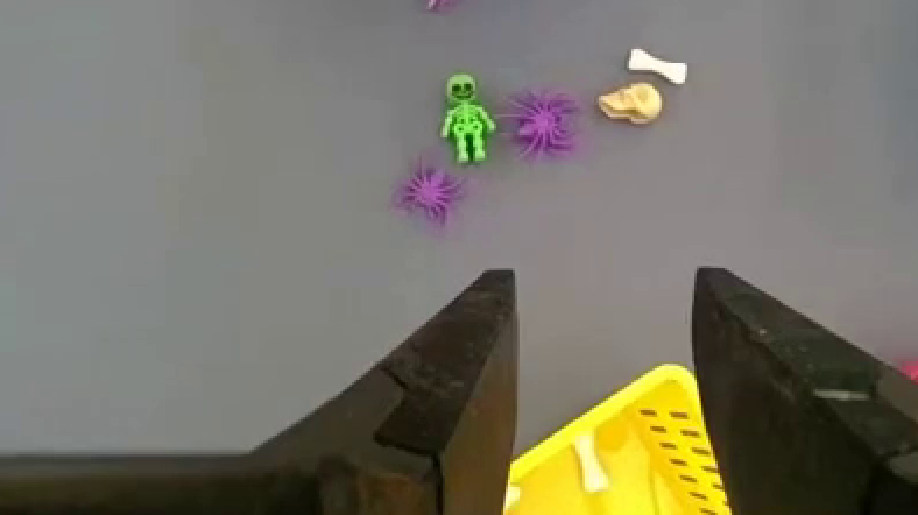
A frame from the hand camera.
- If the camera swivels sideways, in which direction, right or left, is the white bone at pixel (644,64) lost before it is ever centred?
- Left.
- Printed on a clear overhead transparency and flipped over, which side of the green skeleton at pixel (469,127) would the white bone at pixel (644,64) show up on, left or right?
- Left.
